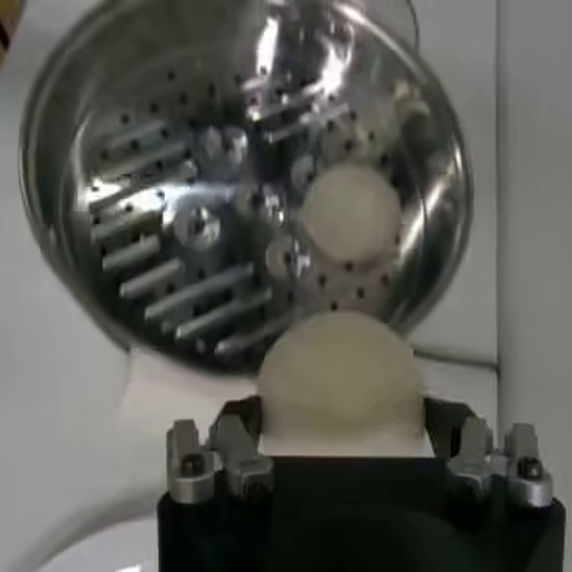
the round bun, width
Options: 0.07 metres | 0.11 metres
0.07 metres
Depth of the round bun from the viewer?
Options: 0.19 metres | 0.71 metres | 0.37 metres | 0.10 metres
0.37 metres
